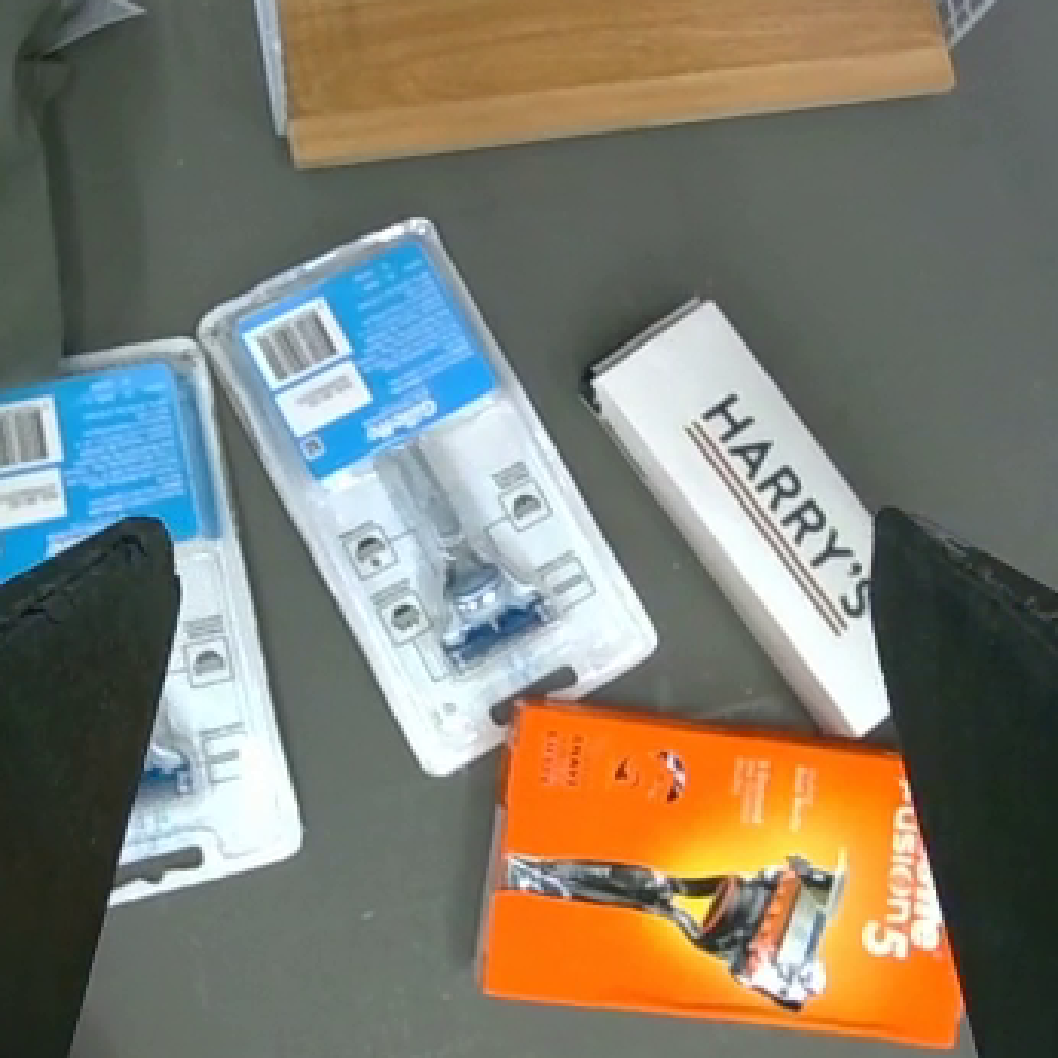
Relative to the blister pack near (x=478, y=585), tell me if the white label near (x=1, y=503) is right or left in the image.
left
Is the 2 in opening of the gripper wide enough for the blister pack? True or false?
false
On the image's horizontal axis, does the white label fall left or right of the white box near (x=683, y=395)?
left
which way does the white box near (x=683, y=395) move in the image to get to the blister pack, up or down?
down
